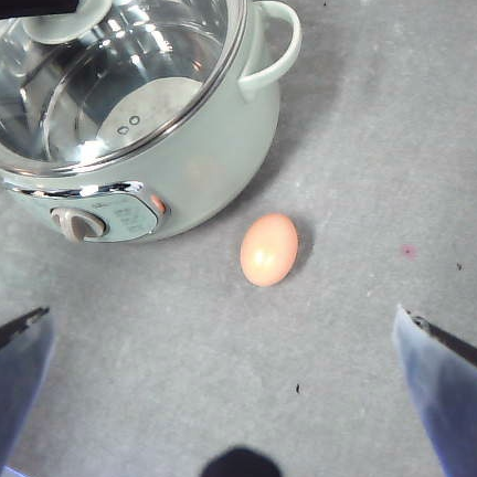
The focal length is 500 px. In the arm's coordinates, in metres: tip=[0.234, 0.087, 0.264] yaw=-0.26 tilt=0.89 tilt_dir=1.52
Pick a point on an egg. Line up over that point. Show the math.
Egg: at (268, 250)
Where the gripper would land: (315, 426)
Offset right in the picture ≈ -0.023 m
Offset up in the picture ≈ 0.118 m
Picture right, in the arm's axes = (cos(yaw), sin(yaw)) = (cos(-0.26), sin(-0.26)) = (0.966, -0.257)
Picture up, in the arm's axes = (-sin(yaw), cos(yaw)) = (0.257, 0.966)
Move = offset right × picture right + offset up × picture up = -0.023 × (0.966, -0.257) + 0.118 × (0.257, 0.966) = (0.008, 0.120) m
New position = tip + move = (0.234, 0.087) + (0.008, 0.120) = (0.242, 0.207) m
Length of the move = √(0.008² + 0.120²) = 0.120 m
Lined up already (within 0.02 m)? 0.120 ≥ 0.02, so no
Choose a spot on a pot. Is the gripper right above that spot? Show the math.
Pot: at (204, 172)
Where the gripper would land: (315, 426)
Offset right in the picture ≈ -0.062 m
Offset up in the picture ≈ 0.164 m
Picture right, in the arm's axes = (cos(yaw), sin(yaw)) = (cos(-0.26), sin(-0.26)) = (0.966, -0.257)
Picture up, in the arm's axes = (-sin(yaw), cos(yaw)) = (0.257, 0.966)
Move = offset right × picture right + offset up × picture up = -0.062 × (0.966, -0.257) + 0.164 × (0.257, 0.966) = (-0.018, 0.174) m
New position = tip + move = (0.234, 0.087) + (-0.018, 0.174) = (0.216, 0.261) m
Length of the move = √((-0.018)² + 0.174²) = 0.175 m
Lined up (within 0.02 m)? 0.175 ≥ 0.02, so no
